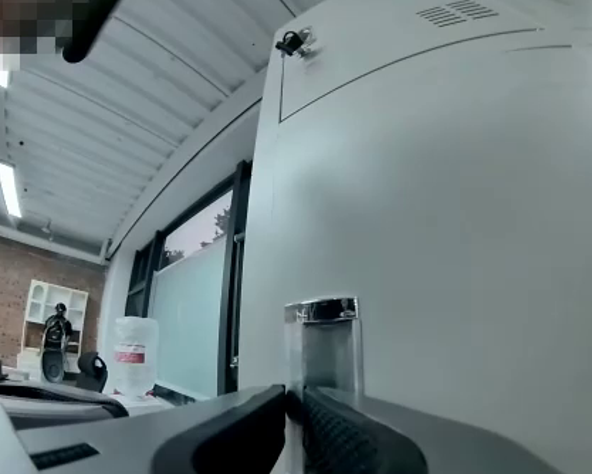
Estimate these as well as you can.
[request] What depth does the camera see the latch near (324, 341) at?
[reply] 100 mm
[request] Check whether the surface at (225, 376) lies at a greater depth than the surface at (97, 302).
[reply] no
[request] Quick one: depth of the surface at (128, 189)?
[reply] 2257 mm
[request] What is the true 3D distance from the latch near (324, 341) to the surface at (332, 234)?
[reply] 57 mm
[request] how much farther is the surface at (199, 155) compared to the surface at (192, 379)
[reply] 424 mm
